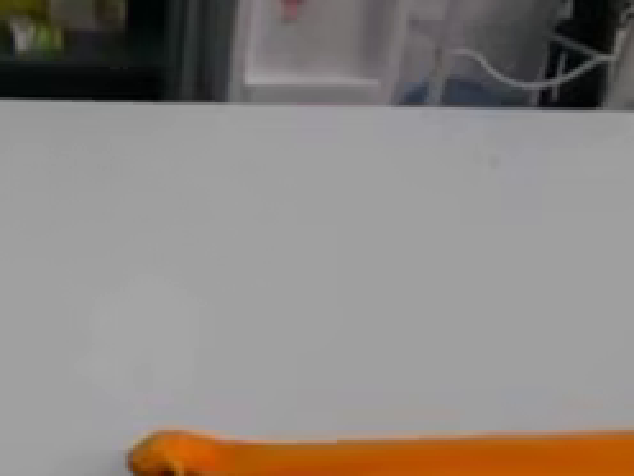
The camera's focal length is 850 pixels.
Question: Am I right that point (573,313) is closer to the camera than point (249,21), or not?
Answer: Yes.

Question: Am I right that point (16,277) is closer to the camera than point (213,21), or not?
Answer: Yes.

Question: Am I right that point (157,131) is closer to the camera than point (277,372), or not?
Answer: No.

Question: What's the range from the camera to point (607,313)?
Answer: 34.1 cm.

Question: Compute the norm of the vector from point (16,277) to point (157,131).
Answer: 14.4 cm.

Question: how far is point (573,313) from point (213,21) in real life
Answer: 123.4 cm.

